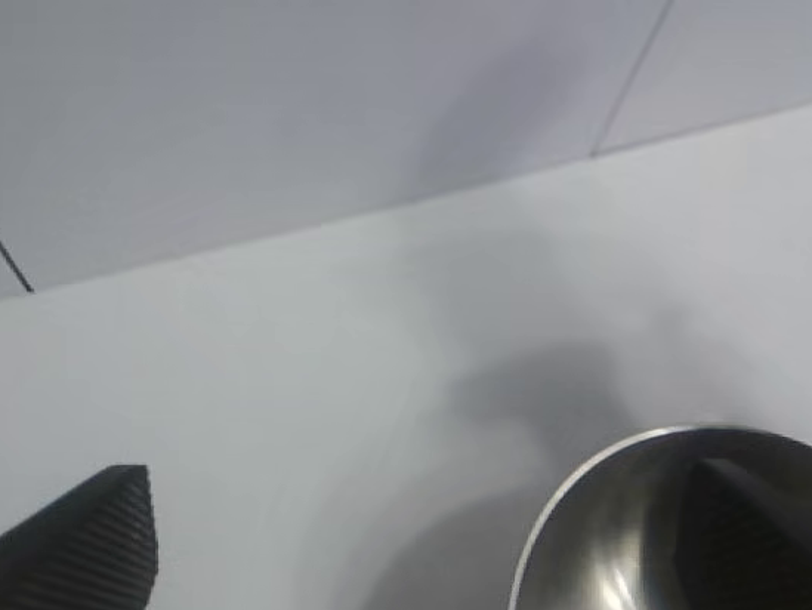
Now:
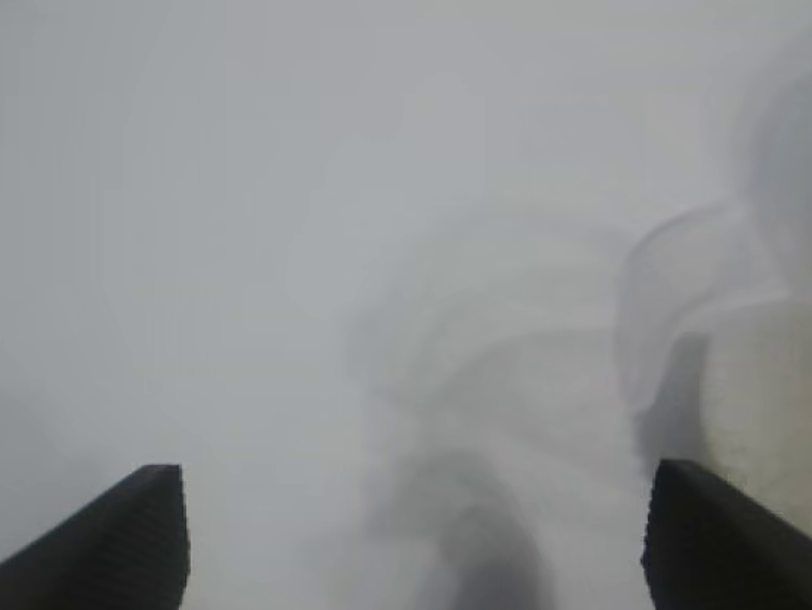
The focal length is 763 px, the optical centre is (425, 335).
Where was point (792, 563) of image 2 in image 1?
on the gripper
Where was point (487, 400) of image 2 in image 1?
out of view
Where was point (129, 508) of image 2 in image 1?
on the gripper
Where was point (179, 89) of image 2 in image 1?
out of view
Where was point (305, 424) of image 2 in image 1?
out of view
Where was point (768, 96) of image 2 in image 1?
[325, 519]
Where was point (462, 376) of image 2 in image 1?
out of view
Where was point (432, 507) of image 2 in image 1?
out of view
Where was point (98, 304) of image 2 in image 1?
out of view
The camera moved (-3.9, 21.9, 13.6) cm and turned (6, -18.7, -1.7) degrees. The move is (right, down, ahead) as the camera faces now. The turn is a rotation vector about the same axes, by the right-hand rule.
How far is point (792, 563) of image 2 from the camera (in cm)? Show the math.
Same point in image 1: it moves with the camera, so can't triangulate
Depth ≈ 8.8 cm
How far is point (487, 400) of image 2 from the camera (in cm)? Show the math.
Same point in image 1: out of view, so can't triangulate
Depth ≈ 19.8 cm
